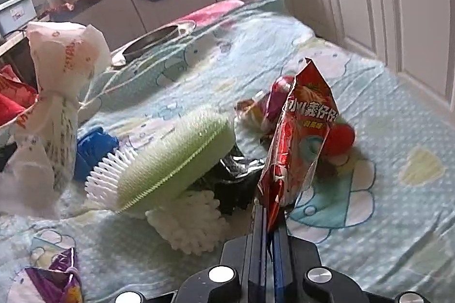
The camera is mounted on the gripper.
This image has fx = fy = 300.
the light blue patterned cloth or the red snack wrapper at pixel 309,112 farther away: light blue patterned cloth
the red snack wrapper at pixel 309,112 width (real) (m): 0.022
